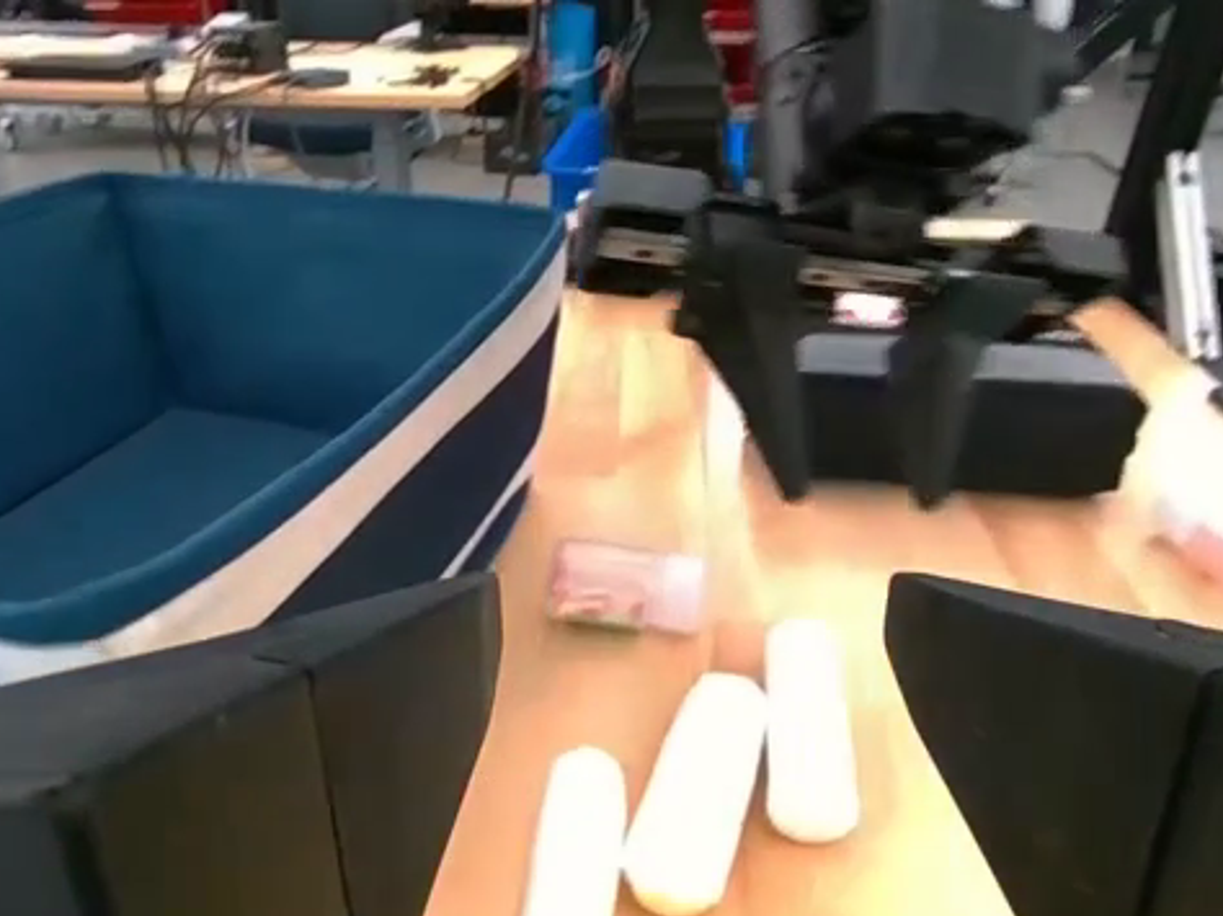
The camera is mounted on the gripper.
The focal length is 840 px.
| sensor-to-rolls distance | 26.7 cm |
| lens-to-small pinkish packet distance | 33.6 cm |
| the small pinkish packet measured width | 3.3 cm |
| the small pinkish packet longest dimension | 6.3 cm |
